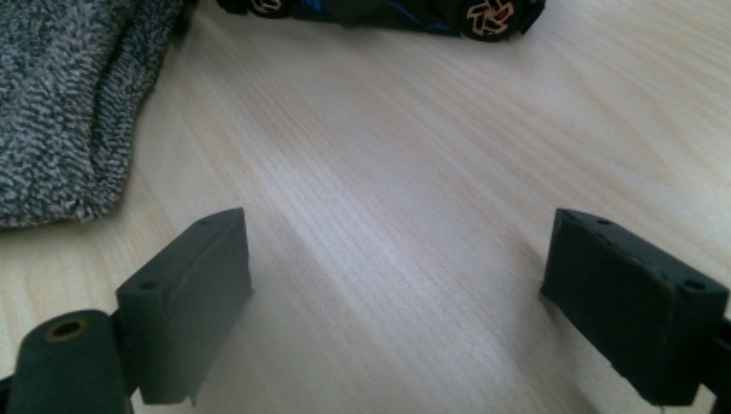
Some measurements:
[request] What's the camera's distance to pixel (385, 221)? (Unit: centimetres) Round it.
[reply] 11
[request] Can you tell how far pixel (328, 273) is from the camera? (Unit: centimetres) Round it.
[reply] 10
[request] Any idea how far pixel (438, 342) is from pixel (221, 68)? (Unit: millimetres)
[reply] 124
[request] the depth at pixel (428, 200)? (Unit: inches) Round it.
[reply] 5
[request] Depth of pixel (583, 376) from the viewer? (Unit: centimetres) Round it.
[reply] 9
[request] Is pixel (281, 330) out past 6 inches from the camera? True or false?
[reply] false
